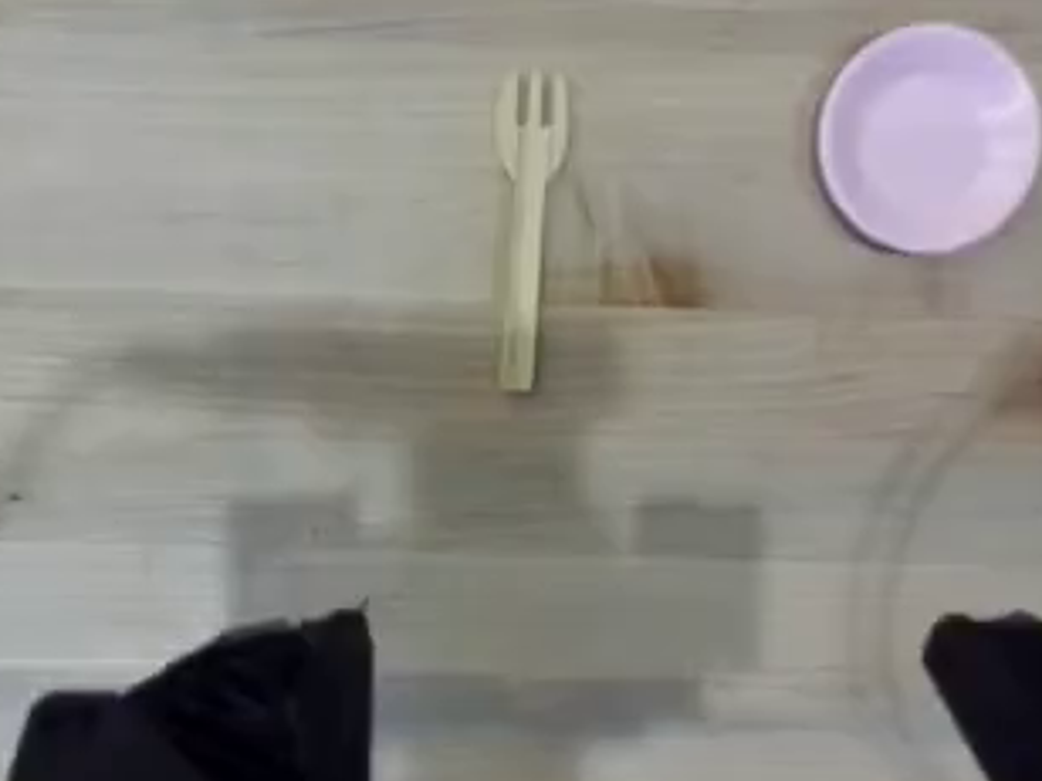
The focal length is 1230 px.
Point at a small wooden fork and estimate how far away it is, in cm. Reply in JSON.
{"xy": [536, 96], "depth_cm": 44.0}
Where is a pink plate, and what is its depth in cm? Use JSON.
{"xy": [935, 116], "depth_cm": 44.1}
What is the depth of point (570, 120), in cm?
44.2
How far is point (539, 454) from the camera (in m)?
0.453
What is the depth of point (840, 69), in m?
0.443
